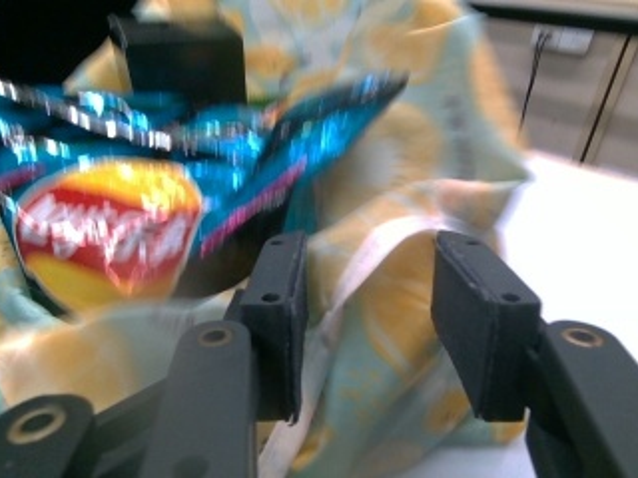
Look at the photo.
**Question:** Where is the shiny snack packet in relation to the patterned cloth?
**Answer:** The snack packet is sitting in the patterned cloth bag.

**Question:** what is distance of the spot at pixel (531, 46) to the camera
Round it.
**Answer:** 137 centimetres

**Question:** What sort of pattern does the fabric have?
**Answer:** It has yellow-orange shapes printed on a pale blue-green background.

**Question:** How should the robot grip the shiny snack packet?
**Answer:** Gently, so the contents aren't crushed.

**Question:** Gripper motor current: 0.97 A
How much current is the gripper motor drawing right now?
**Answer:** 0.97 A

